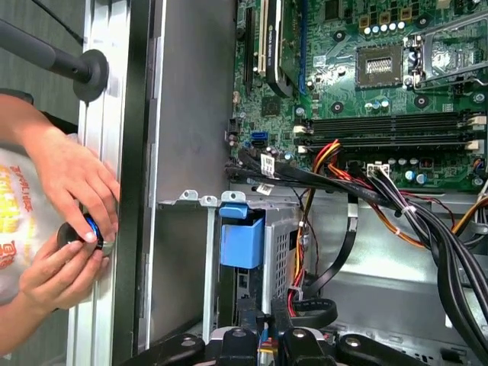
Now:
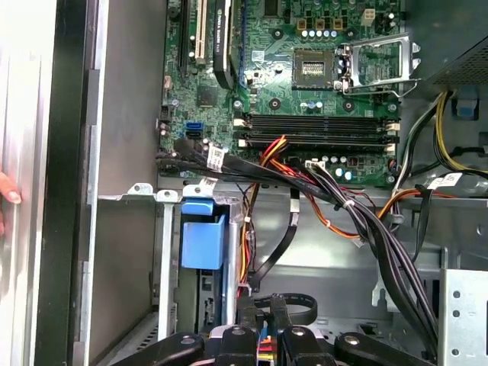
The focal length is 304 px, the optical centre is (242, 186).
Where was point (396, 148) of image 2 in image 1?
[484, 145]
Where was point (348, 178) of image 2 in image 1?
[421, 181]
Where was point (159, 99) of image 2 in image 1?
[229, 113]
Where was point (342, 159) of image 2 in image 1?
[412, 161]
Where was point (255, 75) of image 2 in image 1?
[317, 80]
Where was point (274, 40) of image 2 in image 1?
[336, 43]
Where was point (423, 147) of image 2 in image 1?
out of view
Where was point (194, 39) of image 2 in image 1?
[257, 54]
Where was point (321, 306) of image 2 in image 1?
[393, 321]
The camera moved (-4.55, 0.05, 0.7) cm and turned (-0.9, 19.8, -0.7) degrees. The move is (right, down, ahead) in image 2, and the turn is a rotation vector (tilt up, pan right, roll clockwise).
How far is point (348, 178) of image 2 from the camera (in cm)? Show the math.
Match in image 1: (421, 181)
Lens distortion: small
With the camera's turn undone = (421, 181) rotated by (0.9, -19.8, 0.7) degrees = (299, 178)
Disparity in x = 299 - 348 = -49 px
Pixels from centre = 299 - 242 = 57 px
Depth = (focal length * move right - pixels from centre * move ahead) / disparity = (304 * (-4.55) - 57 * 0.7) / (-49) = (-1383.2 - 39.9) / (-49) = -1423.1 / (-49) = 29.0 cm
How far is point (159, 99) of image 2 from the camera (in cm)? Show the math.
Match in image 1: (229, 113)
Lens distortion: small
With the camera's turn undone = (229, 113) rotated by (0.9, -19.8, 0.7) degrees = (118, 101)
Disparity in x = 118 - 159 = -41 px
Pixels from centre = 118 - 242 = -124 px
Depth = (focal length * move right - pixels from centre * move ahead) / disparity = (304 * (-4.55) - (-124) * 0.7) / (-41) = (-1383.2 - (-86.8)) / (-41) = -1296.4 / (-41) = 31.6 cm
